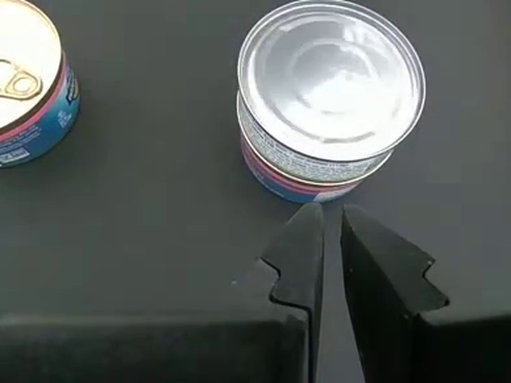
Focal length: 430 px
Operator: How far is it from the fingertips to the pull-tab? Tell me briefly.
Robot: Roughly 18.5 centimetres.
Operator: Measured only along the gripper's pointing direction, how far away from the fingertips is the can lid seen at (332, 73)? Tell me briefly.
Robot: 9.7 centimetres.
Operator: Tell me if the tool tip is pointed at the can lid seen at (332, 73) with no more than 5 centimetres of miss.
Robot: Yes
